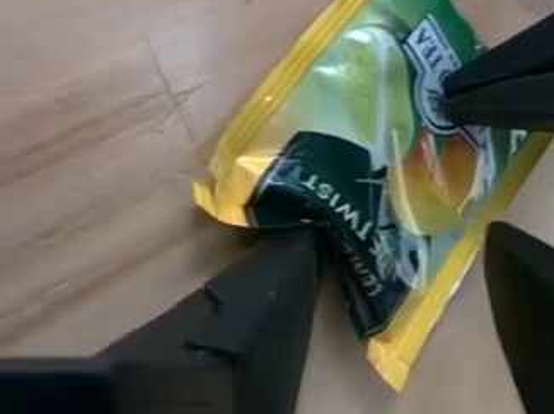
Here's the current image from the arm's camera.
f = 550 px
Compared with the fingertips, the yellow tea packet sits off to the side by 0.6 in left.
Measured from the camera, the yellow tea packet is 3.9 in away.
